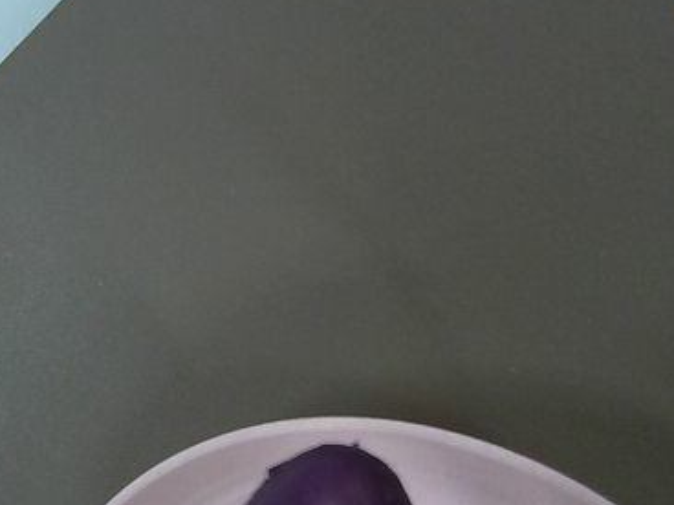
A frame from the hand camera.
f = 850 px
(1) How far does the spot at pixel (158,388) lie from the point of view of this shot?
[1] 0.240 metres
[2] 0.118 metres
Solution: 1
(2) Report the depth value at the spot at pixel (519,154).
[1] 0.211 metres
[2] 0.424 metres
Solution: 1
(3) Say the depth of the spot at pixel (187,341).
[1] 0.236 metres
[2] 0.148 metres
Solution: 1
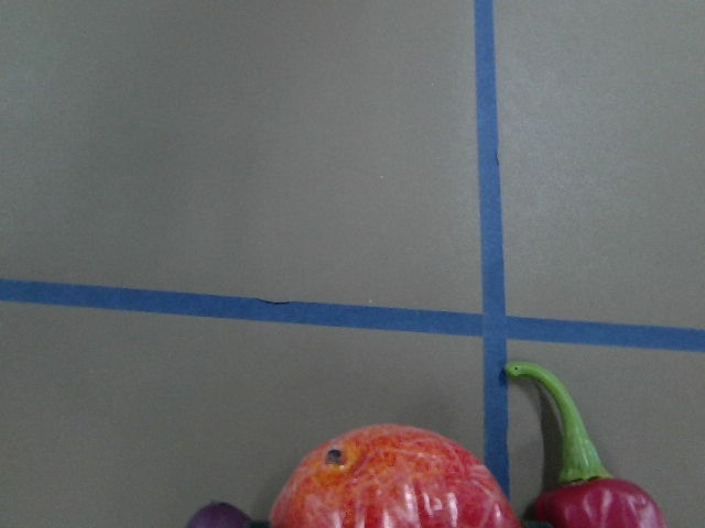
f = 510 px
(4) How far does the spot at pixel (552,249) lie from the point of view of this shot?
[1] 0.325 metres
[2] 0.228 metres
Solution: 2
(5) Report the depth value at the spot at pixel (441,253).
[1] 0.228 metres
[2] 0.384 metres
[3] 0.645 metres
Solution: 1
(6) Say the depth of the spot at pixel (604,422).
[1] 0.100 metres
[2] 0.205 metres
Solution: 2
